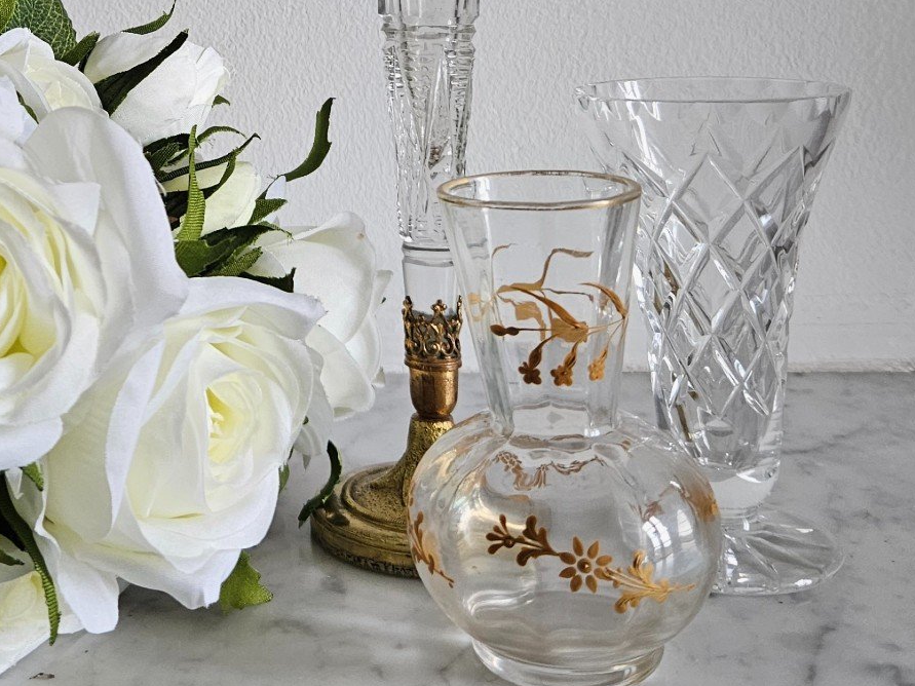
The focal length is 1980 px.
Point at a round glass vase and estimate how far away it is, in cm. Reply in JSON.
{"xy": [558, 448], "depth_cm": 48.1}
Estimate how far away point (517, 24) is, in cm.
68.3
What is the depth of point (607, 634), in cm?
46.1
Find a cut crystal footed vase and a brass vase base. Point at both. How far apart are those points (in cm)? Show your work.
Cut crystal footed vase: at (427, 56), depth ≈ 54.4 cm
Brass vase base: at (388, 484), depth ≈ 56.6 cm
Offset across the image ≈ 12.1 cm
Depth offset = 56.6 − 54.4 = 2.2 cm
Total distance = √(offset across the image² + depth offset²) = √(12.1² + 2.2²) = 12.3 cm
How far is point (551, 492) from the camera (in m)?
0.471
